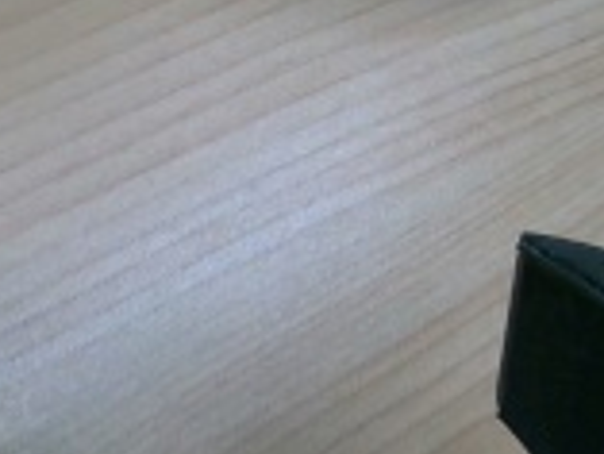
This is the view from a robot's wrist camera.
[request] Looking at this photo, is the surface at (140, 248) or the surface at (513, 71) farther from where the picture was taken? Use a full sentence.
[reply] Of the surface at (140, 248) and the surface at (513, 71), the more remote from the camera is the surface at (513, 71).
[request] I'm wondering how far the surface at (513, 71) is from the surface at (175, 175). Use inches. Roughly is fine. Use a full sentence.
[reply] The actual distance between the surface at (175, 175) and the surface at (513, 71) is close to 3 inches.
[request] Work out how far the surface at (63, 409) is from the camera's viewpoint. Use inches. Roughly is fine. Use a full sentence.
[reply] The depth of the surface at (63, 409) is 5 inches.
[request] How far does the camera sit from the surface at (313, 375), in inches? Roughly is fine. Use a full sentence.
[reply] From the look of it, the surface at (313, 375) is 5 inches from the camera.
[request] depth of the surface at (117, 267)
Use inches. Roughly is fine. Use a full sentence.
[reply] Relative to the camera, the surface at (117, 267) sits at a depth of 5 inches.
[request] I want to know how far the surface at (175, 175) is from the camera. Use inches. Roughly is fine. Use a full sentence.
[reply] Seen from the camera, the surface at (175, 175) lies at a depth of 6 inches.
[request] Say the depth of the surface at (309, 302). Use inches. Roughly is fine. Use a full sentence.
[reply] The distance from the camera to the surface at (309, 302) is 6 inches.
